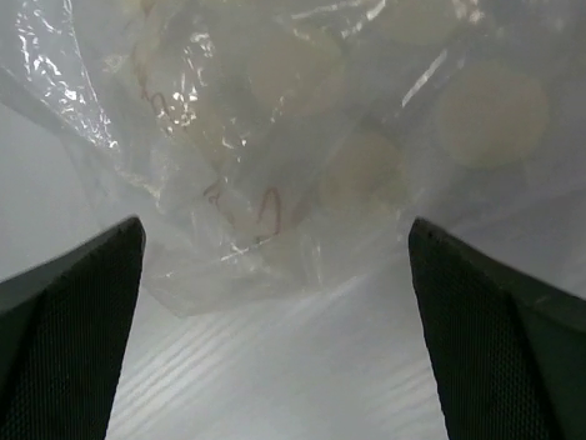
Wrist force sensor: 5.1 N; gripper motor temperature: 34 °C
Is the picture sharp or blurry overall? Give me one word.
Blurry
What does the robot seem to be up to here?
Probably reaching to grasp a plastic bag
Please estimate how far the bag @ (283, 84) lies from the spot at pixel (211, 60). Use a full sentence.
The vector from the bag @ (283, 84) to the spot at pixel (211, 60) has a length of 0.029 m.
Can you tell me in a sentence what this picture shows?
Two dark, textured gripper fingers point towards a crinkled, see-through plastic bag with pale round spots and reddish-brown marks, lying on a pale surface.
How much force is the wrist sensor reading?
5.1 N
